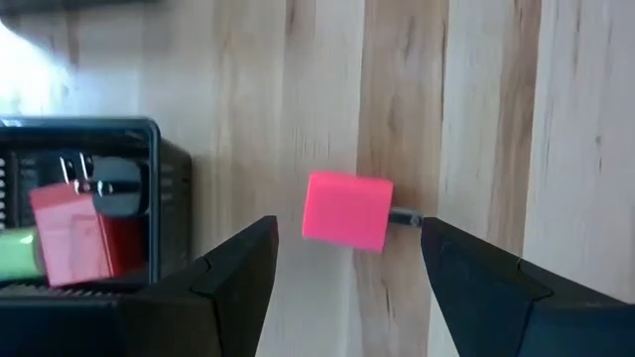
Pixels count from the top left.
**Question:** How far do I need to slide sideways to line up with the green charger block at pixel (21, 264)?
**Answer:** 181 millimetres left

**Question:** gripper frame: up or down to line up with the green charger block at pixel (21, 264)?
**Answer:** Down

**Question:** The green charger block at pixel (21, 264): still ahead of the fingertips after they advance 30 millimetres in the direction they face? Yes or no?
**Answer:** Yes

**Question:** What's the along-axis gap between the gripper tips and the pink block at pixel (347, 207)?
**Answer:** 38 millimetres

